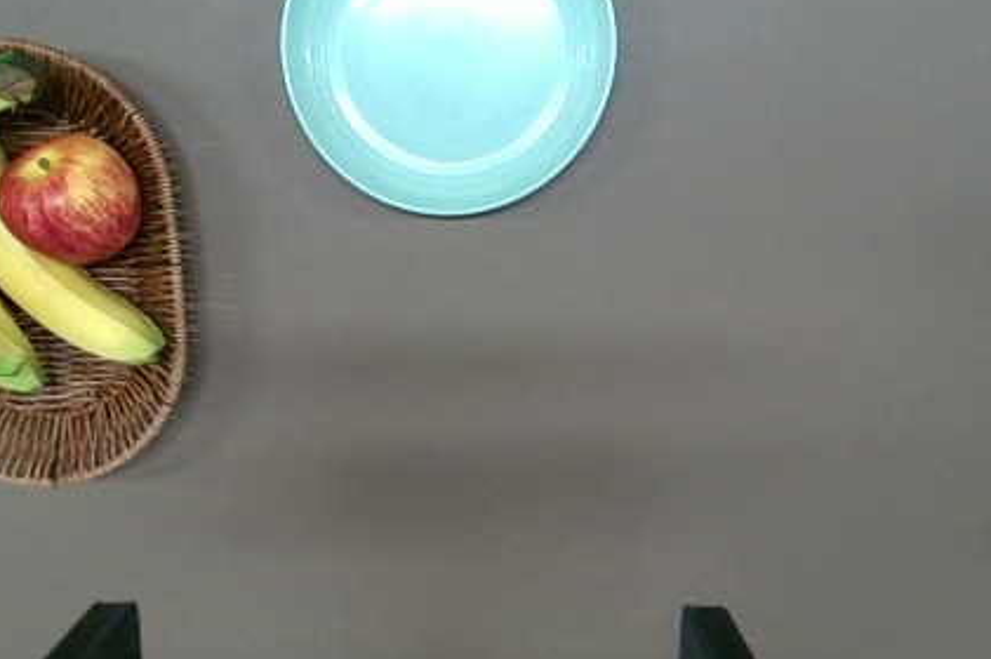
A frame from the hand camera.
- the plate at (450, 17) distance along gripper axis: 40.4 cm.
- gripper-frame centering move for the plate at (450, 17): Left by 0.3 cm and up by 18.6 cm.
